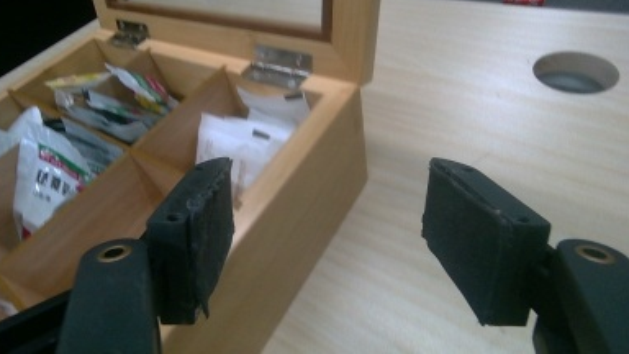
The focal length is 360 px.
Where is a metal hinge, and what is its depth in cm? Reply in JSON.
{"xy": [280, 68], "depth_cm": 18.9}
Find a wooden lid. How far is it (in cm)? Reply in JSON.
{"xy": [223, 15], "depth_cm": 21.0}
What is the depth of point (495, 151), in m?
0.218
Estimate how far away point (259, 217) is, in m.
0.131
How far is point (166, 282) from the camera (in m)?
0.069
